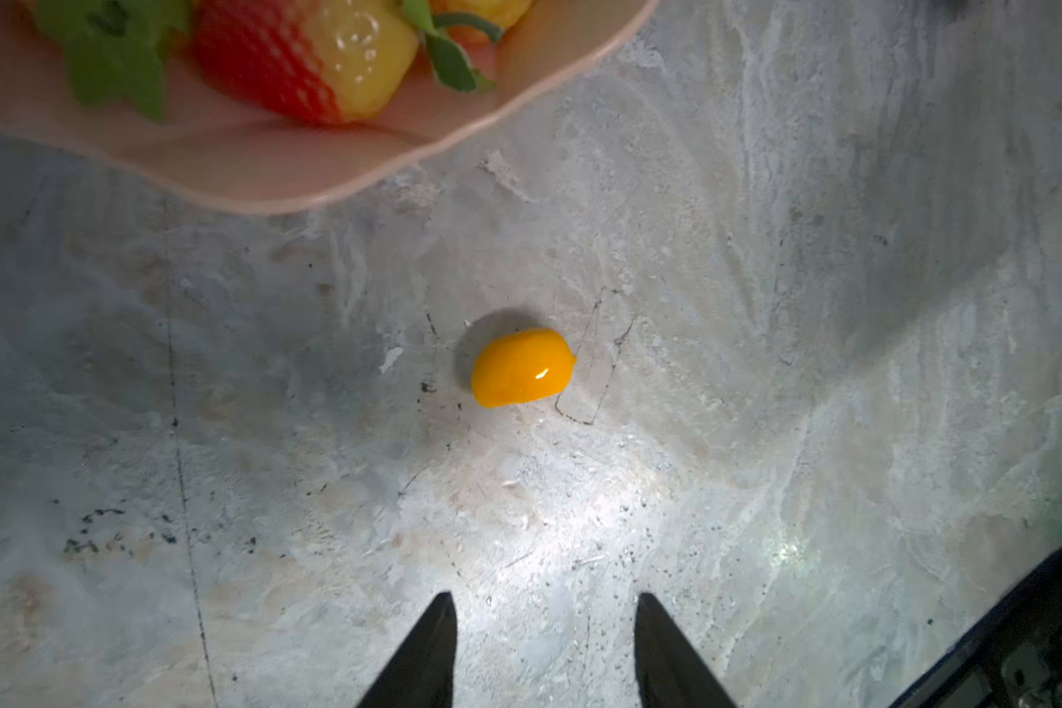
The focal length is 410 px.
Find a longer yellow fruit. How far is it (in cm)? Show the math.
Position in the image: (526, 362)
Opposite edges: (472, 378), (573, 355)
Apparent span = √((573 - 472)² + (378 - 355)²) = 104 px
True span ≈ 3.9 cm
Depth = focal length × true span / apparent span = 410 × 3.9 / 104 = 15.4 cm
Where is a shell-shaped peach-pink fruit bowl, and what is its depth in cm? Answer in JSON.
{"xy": [245, 161], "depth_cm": 9.7}
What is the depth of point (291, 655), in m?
0.16
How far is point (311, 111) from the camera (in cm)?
10.1
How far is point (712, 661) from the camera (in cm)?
20.1
